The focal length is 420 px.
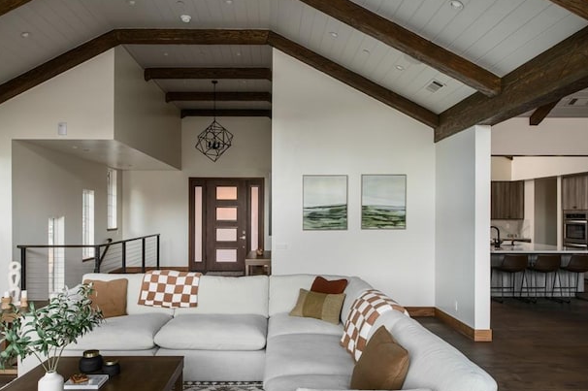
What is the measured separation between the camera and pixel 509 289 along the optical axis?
7.02 m

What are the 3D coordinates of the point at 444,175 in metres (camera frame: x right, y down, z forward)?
(2.07, -0.28, 5.78)

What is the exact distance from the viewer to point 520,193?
9578mm

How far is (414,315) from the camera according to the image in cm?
604

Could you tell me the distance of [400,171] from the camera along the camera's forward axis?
612 cm

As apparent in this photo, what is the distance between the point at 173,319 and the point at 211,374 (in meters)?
0.64

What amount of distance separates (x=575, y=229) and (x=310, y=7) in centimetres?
697

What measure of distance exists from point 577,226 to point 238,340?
7.59 metres

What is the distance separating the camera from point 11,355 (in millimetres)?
2149

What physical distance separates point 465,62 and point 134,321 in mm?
3926

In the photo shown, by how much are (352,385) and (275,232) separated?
12.7ft

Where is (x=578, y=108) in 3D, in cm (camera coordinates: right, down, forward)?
(464, -142, 685)

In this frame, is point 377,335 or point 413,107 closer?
point 377,335

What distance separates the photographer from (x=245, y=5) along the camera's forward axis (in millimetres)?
4922

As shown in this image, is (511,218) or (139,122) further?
(511,218)

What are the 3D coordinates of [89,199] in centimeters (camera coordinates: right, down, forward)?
(-389, 8, 813)

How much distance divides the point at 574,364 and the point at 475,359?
0.90 m

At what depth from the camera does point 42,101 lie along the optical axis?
5.61 m

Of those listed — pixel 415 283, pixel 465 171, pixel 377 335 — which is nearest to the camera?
pixel 377 335

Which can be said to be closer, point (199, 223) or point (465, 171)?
point (465, 171)

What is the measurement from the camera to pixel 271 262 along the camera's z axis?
6206mm

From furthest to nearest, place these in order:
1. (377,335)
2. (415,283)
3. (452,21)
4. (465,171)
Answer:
(415,283)
(465,171)
(452,21)
(377,335)

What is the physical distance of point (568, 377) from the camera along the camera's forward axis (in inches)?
146
